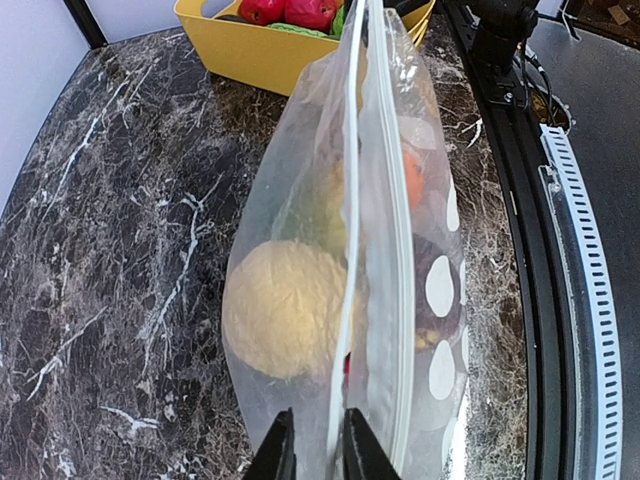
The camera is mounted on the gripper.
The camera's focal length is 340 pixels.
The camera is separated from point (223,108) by 0.414 m.
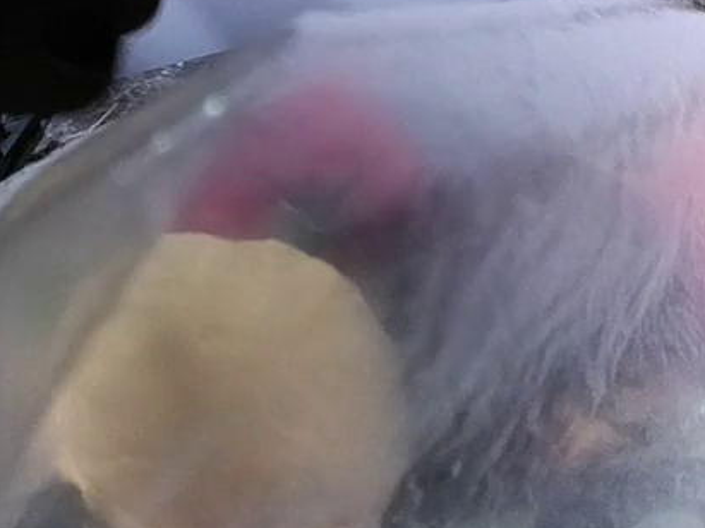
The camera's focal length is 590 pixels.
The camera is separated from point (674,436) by 0.140 m.
